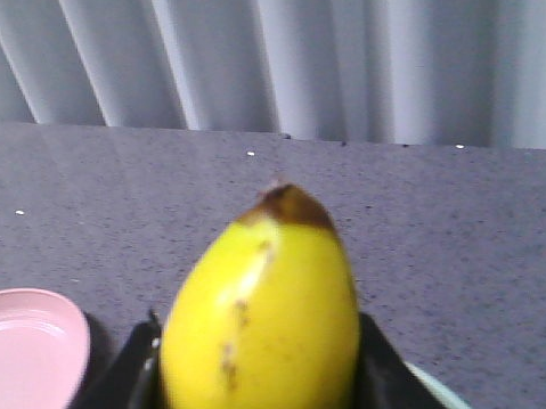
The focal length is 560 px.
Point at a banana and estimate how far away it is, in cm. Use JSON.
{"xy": [262, 332], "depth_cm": 8.1}
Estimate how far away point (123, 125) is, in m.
0.786
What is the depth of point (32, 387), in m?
0.408
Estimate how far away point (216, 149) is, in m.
0.661
